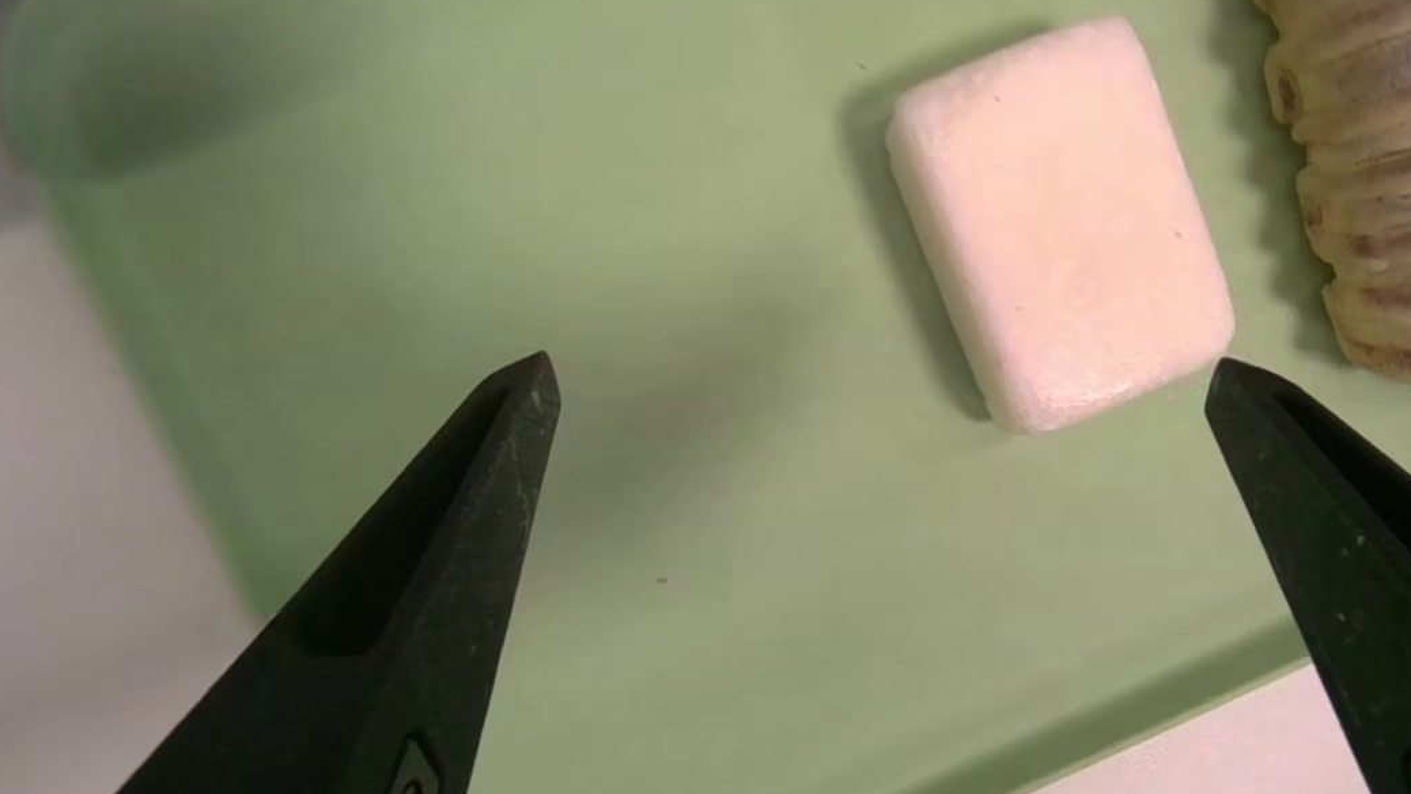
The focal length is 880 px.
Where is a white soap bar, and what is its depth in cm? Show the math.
Position in the image: (1046, 186)
Endpoints: (996, 53), (1129, 399)
Size in the image = sqrt((1129 - 996)^2 + (399 - 53)^2) = 371 px
Real size: about 8.4 cm
Distance from the camera = focal length * real size / size in the image = 880 * 8.4 / 371 = 19.9 cm
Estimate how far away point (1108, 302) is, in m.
0.199
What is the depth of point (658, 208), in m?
0.215
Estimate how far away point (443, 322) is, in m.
0.212
